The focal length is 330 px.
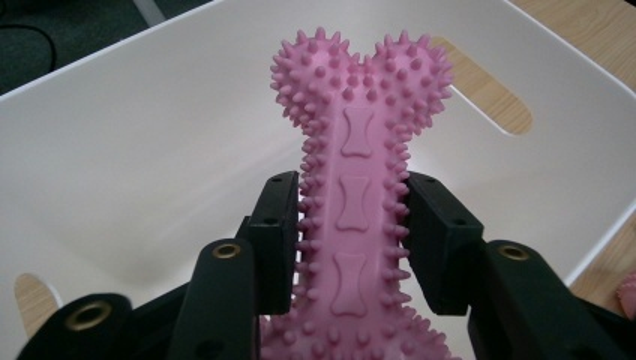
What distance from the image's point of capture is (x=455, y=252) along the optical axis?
0.234 feet

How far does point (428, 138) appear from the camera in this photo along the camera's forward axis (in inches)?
10.12

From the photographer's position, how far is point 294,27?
0.196m

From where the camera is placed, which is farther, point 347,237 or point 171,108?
point 171,108

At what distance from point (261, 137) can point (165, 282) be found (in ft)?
0.423

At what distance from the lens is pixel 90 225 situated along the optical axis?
195 millimetres

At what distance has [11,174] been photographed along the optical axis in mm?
147

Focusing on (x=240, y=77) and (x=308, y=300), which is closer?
(x=308, y=300)

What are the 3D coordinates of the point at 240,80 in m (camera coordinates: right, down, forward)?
(-0.048, -0.062, 0.201)

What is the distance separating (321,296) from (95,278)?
0.187 meters

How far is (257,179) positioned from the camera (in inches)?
10.62

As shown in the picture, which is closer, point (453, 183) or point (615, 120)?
point (615, 120)

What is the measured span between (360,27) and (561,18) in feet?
0.999

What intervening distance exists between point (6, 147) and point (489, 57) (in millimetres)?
239

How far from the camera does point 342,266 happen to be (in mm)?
73

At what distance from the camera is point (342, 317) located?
0.071m

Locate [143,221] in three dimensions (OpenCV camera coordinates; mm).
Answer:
(-126, 29, 233)
